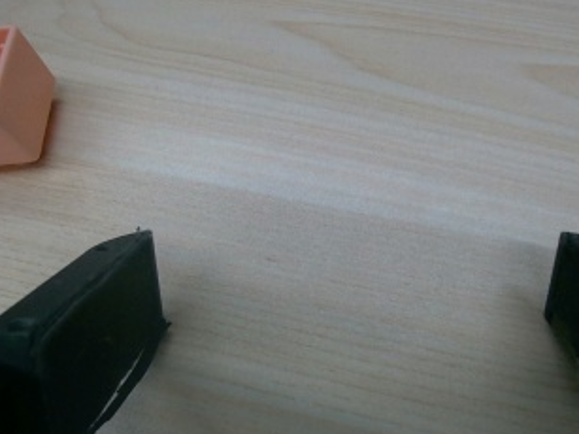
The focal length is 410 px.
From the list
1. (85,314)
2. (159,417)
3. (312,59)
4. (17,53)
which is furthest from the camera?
(312,59)

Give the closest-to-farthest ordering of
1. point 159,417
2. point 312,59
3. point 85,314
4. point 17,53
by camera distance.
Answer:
point 85,314 → point 159,417 → point 17,53 → point 312,59

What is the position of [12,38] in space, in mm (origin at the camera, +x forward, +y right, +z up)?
(112, -73, 47)

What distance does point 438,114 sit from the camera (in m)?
0.124

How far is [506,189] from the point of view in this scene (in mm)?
110

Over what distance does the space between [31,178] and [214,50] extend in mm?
70

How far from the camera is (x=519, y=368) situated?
0.088 m

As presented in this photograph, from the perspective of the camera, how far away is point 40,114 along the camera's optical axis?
0.121m

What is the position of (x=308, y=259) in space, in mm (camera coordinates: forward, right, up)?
(104, 5, -11)

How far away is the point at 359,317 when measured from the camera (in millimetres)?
96

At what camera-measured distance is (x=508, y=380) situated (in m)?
0.087

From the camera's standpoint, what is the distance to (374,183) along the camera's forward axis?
113 millimetres

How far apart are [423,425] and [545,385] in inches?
1.15

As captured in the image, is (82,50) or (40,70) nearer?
(40,70)

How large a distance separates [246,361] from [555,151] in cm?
10.4

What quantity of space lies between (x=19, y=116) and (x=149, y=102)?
3.5cm

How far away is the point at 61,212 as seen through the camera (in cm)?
11.5

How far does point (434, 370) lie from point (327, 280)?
32mm

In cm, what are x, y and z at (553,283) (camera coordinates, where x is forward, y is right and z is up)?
(8.2, 5.6, -1.4)

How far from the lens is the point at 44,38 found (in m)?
0.149

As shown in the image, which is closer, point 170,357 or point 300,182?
point 170,357

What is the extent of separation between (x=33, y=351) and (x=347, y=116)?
10.0 centimetres

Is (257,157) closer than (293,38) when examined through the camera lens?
Yes
